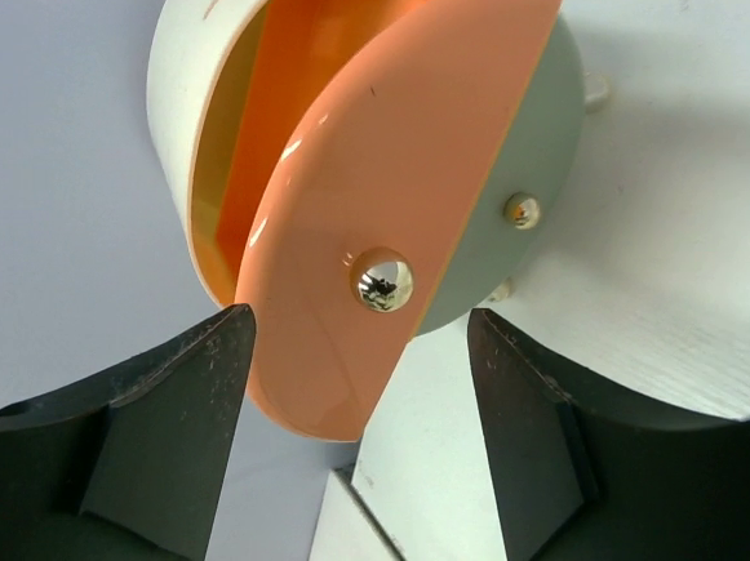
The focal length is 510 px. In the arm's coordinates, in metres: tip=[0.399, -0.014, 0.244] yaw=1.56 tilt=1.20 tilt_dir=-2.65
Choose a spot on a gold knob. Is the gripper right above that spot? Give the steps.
Gold knob: at (382, 280)
Going straight down, the gripper lands at: (677, 308)
Offset right in the image ≈ -0.023 m
Offset up in the image ≈ 0.012 m
Image right, in the arm's axes = (cos(yaw), sin(yaw)) = (cos(1.56), sin(1.56)) = (0.011, 1.000)
Image up, in the arm's axes = (-sin(yaw), cos(yaw)) = (-1.000, 0.011)
Move = offset right × image right + offset up × image up = -0.023 × (0.011, 1.000) + 0.012 × (-1.000, 0.011) = (-0.012, -0.023) m
Goal = tip + move = (0.399, -0.014) + (-0.012, -0.023) = (0.387, -0.037) m
Distance to move = √((-0.012)² + (-0.023)²) = 0.026 m
Lined up (within 0.02 m)? 0.026 ≥ 0.02, so no
